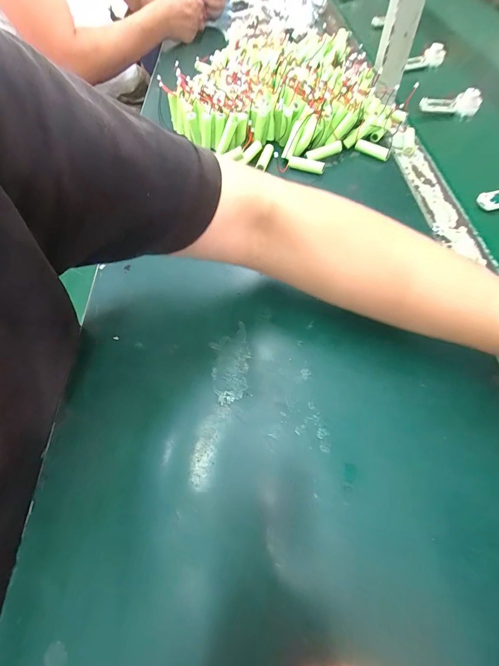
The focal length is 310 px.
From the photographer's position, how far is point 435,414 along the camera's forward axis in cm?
26.0

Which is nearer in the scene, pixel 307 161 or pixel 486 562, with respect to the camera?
pixel 486 562

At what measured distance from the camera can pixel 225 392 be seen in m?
0.275

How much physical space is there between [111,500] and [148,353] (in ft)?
0.416

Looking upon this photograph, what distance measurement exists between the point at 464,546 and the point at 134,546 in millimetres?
230

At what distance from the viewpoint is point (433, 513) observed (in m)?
0.222

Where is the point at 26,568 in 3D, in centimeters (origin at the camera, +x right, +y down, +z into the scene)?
(-15.7, 16.6, 21.8)

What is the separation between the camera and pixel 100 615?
205 millimetres

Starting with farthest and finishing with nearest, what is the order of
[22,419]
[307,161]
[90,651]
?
1. [307,161]
2. [22,419]
3. [90,651]

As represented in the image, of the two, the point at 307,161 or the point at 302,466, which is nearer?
the point at 302,466

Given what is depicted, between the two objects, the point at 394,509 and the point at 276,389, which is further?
the point at 276,389

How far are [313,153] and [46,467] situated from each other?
0.490 meters

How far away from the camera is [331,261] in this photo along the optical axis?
0.238 meters

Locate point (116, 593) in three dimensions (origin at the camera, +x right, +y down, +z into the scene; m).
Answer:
(-0.090, 0.177, 0.211)

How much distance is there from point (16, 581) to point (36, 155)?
27.5cm

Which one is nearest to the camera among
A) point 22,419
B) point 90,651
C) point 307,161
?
point 90,651

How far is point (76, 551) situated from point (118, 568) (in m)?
0.033

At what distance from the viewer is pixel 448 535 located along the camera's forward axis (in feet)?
0.701

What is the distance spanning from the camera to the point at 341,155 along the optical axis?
17.54 inches

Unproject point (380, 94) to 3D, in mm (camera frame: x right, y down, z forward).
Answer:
(208, -377, 490)

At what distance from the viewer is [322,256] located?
9.45 inches

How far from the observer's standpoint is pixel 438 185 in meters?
0.420

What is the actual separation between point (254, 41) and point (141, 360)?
0.667 metres
